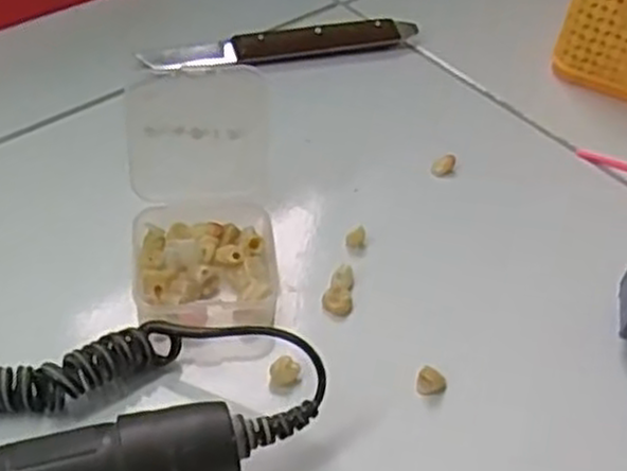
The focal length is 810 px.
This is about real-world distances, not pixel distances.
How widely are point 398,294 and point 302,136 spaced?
9.6 cm

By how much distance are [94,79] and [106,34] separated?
0.129 ft

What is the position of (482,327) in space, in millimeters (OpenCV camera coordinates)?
(65, 36, 322)

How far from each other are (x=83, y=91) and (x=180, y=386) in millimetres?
184

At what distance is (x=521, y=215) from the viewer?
1.204 feet

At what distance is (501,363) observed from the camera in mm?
312

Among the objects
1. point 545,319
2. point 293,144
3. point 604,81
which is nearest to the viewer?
point 545,319

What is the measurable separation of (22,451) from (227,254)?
4.49 inches

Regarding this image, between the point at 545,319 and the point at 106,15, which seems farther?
the point at 106,15

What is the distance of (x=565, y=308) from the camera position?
13.01 inches

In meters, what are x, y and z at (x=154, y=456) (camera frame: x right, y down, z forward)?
(-0.048, 0.067, 0.242)

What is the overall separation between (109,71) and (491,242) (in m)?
0.213

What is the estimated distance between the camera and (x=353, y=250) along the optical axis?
1.121ft

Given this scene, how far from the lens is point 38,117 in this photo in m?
0.390

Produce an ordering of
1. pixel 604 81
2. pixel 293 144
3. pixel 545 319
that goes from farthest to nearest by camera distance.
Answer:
pixel 604 81, pixel 293 144, pixel 545 319

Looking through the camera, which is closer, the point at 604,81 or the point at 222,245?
the point at 222,245

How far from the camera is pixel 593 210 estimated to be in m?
0.373

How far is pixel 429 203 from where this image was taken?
367 mm

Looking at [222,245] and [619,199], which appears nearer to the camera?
[222,245]

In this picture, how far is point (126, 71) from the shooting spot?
421mm

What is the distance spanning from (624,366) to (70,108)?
274 millimetres

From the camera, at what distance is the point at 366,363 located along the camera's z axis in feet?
1.006

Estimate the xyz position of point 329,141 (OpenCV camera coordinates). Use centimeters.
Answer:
(0.8, -4.4, 38.5)
